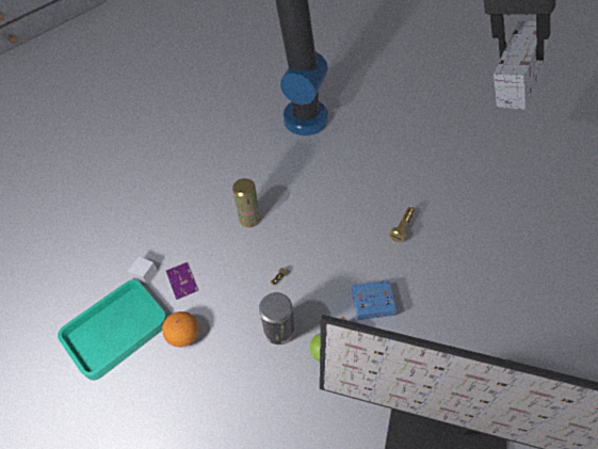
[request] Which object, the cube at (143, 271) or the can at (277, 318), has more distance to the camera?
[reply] the cube
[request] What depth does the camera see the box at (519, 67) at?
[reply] 38.6 inches
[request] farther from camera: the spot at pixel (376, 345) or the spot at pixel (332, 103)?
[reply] the spot at pixel (332, 103)
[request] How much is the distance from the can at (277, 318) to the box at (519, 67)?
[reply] 28.0 inches
